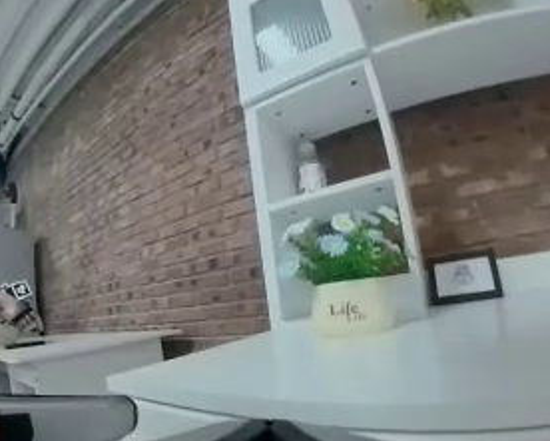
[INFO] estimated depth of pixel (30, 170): 88.7 inches
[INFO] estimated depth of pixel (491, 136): 27.8 inches
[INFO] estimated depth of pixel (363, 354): 11.2 inches
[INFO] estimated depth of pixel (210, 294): 42.2 inches
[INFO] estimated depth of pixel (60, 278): 67.2 inches
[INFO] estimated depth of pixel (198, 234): 44.9 inches
